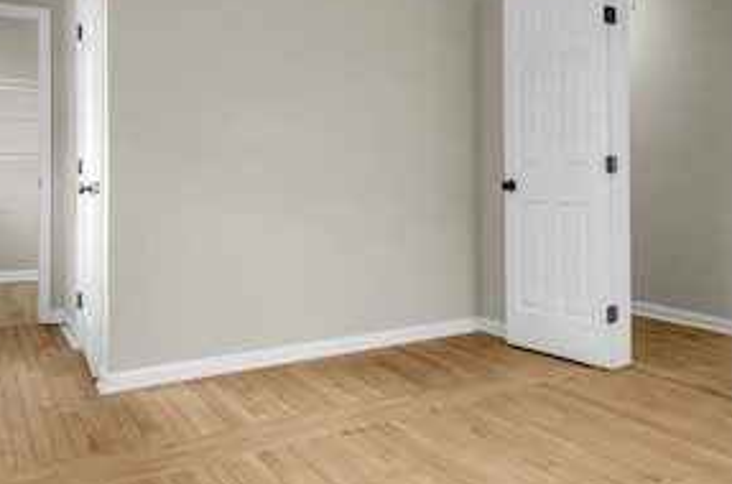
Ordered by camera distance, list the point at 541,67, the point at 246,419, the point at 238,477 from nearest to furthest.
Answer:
the point at 238,477, the point at 246,419, the point at 541,67

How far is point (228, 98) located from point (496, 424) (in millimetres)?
2166

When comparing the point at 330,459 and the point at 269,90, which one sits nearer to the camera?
the point at 330,459

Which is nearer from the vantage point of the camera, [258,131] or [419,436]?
[419,436]

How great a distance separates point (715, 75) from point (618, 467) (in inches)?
115

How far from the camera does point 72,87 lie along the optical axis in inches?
205

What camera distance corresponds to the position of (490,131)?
4.73m

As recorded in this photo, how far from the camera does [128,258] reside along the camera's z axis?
3977mm

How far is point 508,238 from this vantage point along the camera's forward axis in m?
4.46

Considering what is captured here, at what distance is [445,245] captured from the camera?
189 inches

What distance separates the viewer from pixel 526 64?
4208mm

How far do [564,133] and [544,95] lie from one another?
27 centimetres

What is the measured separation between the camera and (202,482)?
2798 millimetres

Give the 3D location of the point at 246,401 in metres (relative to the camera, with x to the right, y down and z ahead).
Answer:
(-0.50, 0.70, 3.71)

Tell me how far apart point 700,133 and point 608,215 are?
1.35 meters

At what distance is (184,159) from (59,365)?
1404 mm

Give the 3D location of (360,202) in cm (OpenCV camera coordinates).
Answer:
(0, -24, 452)

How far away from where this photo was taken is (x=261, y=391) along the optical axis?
385 cm

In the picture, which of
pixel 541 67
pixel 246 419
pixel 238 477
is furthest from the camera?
pixel 541 67

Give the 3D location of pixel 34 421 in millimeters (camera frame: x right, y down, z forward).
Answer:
(-1316, 725, 3604)

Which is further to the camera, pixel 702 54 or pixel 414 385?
pixel 702 54

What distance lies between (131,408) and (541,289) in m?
2.09

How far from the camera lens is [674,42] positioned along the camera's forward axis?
15.6 feet
